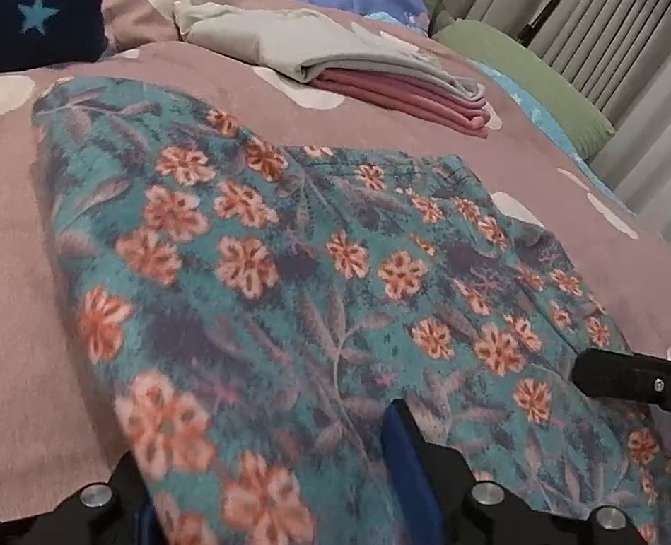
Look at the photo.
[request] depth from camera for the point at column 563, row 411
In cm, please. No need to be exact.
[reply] 15 cm
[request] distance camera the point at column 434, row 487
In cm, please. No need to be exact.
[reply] 8 cm
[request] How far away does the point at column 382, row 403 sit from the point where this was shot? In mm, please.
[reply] 121 mm
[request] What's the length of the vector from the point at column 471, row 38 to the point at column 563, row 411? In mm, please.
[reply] 1162 mm
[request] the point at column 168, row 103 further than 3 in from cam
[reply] Yep
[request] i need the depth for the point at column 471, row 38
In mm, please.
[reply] 1030 mm
